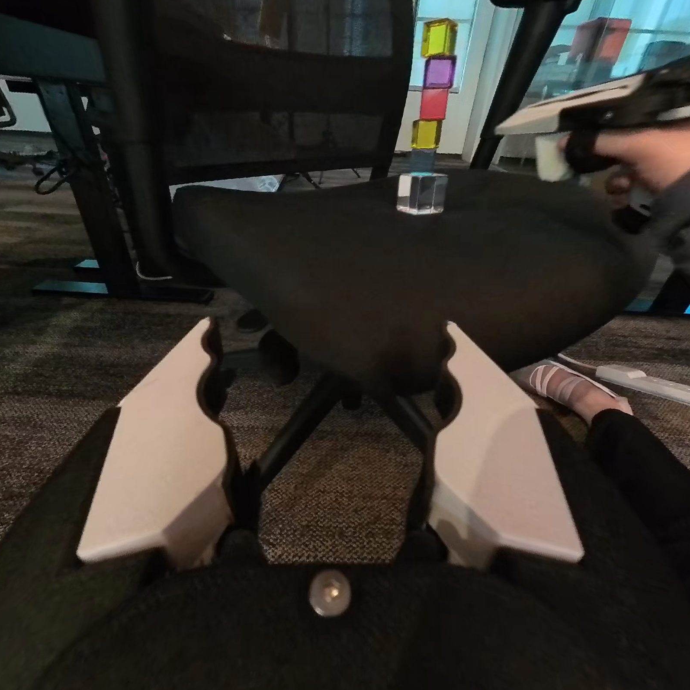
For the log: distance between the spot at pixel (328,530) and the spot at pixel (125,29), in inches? Best guess: 24.1 in.
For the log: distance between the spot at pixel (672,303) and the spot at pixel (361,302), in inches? Best guess: 57.6 in.
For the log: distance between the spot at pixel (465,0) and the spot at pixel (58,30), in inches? Best guess: 223.2 in.
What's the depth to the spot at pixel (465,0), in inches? Looks like 170.9 in.
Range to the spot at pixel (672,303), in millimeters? I'd estimate 1203 mm.
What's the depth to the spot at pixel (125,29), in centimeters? Its depth is about 25.8 cm.
